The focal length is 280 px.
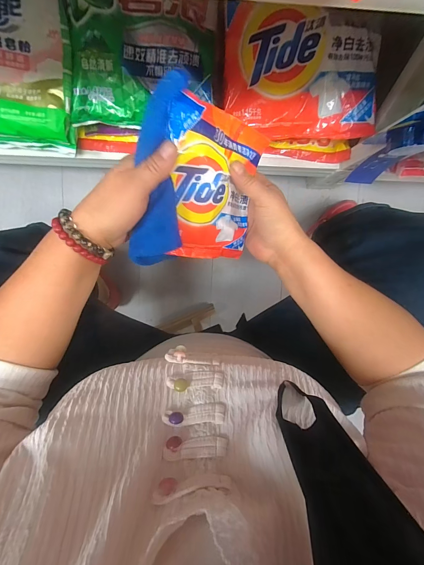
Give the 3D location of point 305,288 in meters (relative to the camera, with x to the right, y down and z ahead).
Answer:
(0.108, 0.007, 0.325)

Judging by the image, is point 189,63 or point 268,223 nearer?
point 268,223

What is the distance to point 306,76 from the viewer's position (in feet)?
1.48

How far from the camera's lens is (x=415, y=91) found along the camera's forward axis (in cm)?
43.3

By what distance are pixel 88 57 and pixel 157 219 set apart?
0.35 meters

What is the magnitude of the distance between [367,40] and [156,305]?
683 mm

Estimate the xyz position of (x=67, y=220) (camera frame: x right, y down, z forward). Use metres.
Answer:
(-0.134, -0.058, 0.260)

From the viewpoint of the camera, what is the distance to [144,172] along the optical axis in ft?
0.84

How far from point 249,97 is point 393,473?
1.742ft

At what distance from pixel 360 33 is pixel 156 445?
0.62 metres

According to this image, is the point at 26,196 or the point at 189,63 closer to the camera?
the point at 189,63

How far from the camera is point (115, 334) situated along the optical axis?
51.4 cm

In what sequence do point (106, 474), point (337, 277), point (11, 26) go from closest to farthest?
1. point (106, 474)
2. point (337, 277)
3. point (11, 26)

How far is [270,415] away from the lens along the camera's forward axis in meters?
0.21

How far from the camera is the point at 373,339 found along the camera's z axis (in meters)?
0.29

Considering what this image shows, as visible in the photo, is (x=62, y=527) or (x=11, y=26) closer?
(x=62, y=527)

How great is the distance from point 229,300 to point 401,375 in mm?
533

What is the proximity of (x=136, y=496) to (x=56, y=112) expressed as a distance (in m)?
0.53

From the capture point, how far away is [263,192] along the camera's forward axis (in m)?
0.32

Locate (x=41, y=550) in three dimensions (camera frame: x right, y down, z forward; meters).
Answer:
(-0.092, 0.145, 0.152)

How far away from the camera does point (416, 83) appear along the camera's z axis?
0.42m

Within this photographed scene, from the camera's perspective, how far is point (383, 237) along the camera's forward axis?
0.36 meters

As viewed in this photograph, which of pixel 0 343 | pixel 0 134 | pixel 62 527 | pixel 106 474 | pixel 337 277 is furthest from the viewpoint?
pixel 0 134
